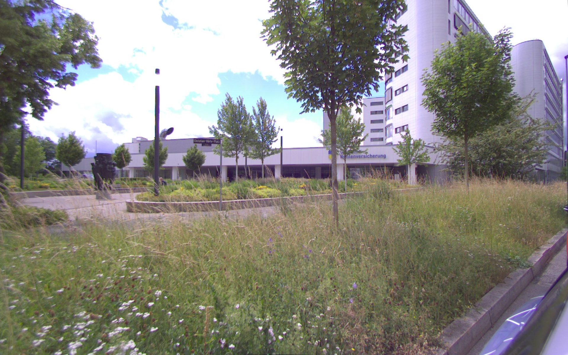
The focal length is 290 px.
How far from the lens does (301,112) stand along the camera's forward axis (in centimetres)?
628

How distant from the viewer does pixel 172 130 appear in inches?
2624

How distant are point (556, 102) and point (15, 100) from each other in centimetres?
10683

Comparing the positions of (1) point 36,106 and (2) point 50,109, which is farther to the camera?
(2) point 50,109

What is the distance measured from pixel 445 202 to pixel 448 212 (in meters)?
0.30

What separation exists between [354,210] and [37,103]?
38.4ft

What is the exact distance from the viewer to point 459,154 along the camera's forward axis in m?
18.9

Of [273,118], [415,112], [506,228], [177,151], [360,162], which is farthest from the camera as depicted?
[177,151]

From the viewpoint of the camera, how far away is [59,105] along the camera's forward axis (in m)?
11.8

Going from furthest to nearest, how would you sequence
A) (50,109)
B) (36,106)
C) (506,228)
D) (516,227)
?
(50,109) → (36,106) → (516,227) → (506,228)

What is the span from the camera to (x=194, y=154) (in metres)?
41.7

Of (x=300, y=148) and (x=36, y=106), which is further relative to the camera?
(x=300, y=148)

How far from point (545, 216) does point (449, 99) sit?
18.4 ft

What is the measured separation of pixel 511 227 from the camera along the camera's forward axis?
643cm

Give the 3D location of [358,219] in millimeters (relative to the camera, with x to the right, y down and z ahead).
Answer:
(1752, 974, 6535)

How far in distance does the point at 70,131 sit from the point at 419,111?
47115 millimetres

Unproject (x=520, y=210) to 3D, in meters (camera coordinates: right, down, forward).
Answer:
(6.31, 0.92, 7.70)

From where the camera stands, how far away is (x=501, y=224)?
21.3 ft

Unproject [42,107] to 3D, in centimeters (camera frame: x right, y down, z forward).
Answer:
(-886, -240, 1094)

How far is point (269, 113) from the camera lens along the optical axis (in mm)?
22785

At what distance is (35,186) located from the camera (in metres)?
23.9

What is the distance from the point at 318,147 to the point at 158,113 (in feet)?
106
